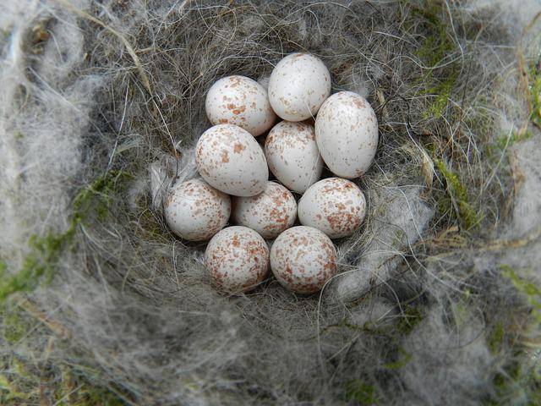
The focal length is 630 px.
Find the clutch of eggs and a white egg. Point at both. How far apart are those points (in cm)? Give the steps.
Clutch of eggs: pixel (292, 171), depth ~ 12.6 cm
White egg: pixel (347, 134), depth ~ 11.9 cm
Difference in the image plane ~ 1.2 cm
Depth difference = 12.6 - 11.9 = 0.7 cm
Total distance = sqrt(difference in the image plane**2 + depth difference**2) = sqrt(1.2**2 + 0.7**2) = 1.4 cm
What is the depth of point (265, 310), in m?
0.118
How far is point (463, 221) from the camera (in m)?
0.110
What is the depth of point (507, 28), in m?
0.116
